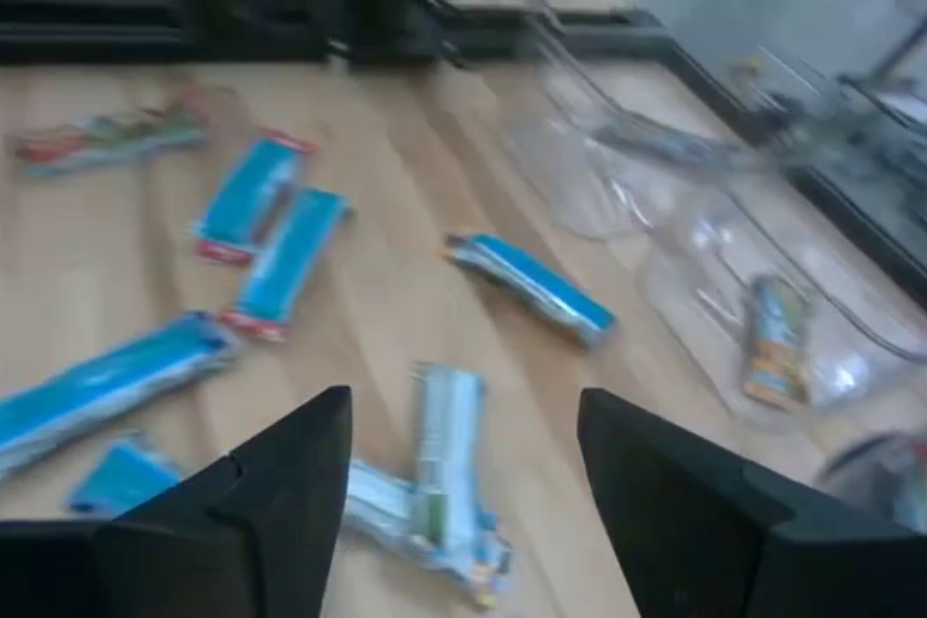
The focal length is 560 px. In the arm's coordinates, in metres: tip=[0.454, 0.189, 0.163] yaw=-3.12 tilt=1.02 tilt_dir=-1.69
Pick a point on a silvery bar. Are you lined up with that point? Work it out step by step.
Silvery bar: pixel (447, 428)
Where the gripper would land if it went straight down: (350, 587)
Gap right in the image ~ 0.041 m
Gap up in the image ~ 0.072 m
Image right, in the arm's axes = (cos(yaw), sin(yaw)) = (cos(-3.12), sin(-3.12)) = (-1.000, -0.022)
Image up, in the arm's axes = (-sin(yaw), cos(yaw)) = (0.022, -1.000)
Move = gap right * image right + gap up * image up = 0.041 * (-1.000, -0.022) + 0.072 * (0.022, -1.000) = (-0.039, -0.073) m
New position = tip + move = (0.454, 0.189) + (-0.039, -0.073) = (0.415, 0.116) m
Distance to move = sqrt((-0.039)**2 + (-0.073)**2) = 0.083 m
Lined up (within 0.02 m)? 0.083 >= 0.02, so no
